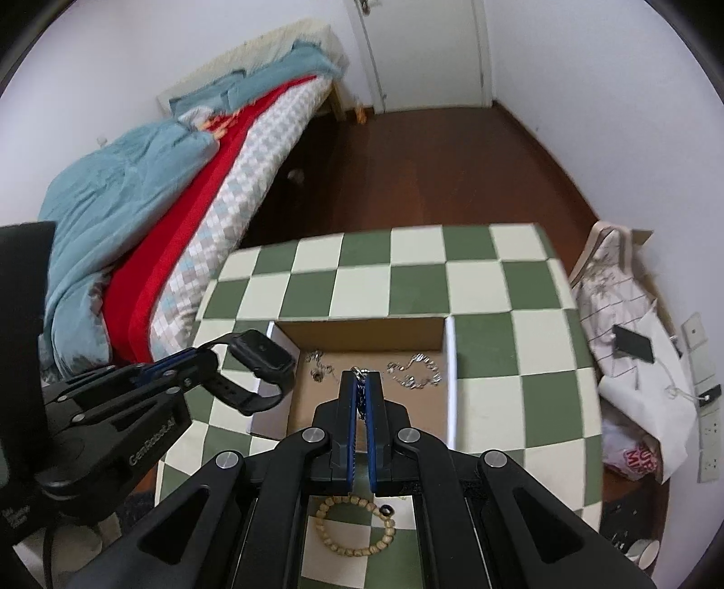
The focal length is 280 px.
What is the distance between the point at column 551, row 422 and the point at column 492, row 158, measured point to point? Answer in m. Approximately 1.399 metres.
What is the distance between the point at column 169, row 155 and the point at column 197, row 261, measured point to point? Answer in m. Approximately 0.424 metres.
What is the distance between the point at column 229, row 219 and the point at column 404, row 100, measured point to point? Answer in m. Approximately 1.854 metres.
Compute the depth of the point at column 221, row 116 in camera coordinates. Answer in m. Approximately 1.270 metres.
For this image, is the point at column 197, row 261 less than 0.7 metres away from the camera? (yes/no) Yes.
